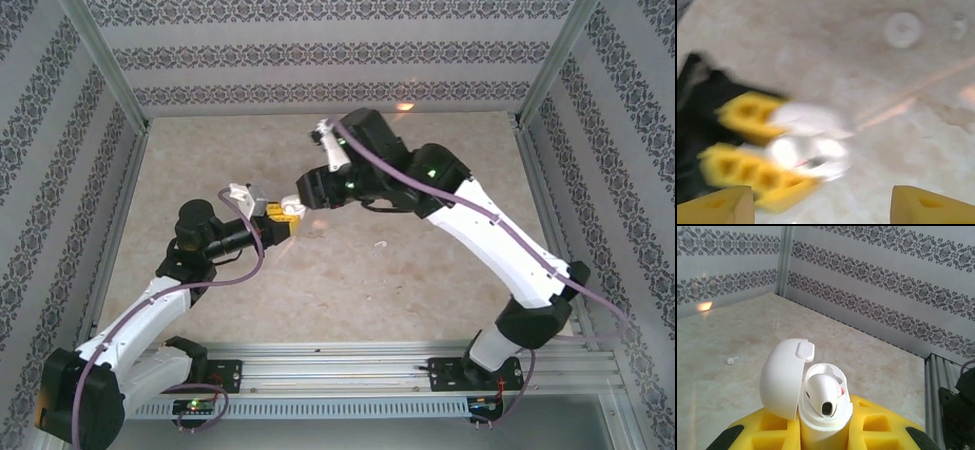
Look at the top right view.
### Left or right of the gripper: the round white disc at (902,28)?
Right, I think.

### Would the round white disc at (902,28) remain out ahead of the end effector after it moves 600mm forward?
No

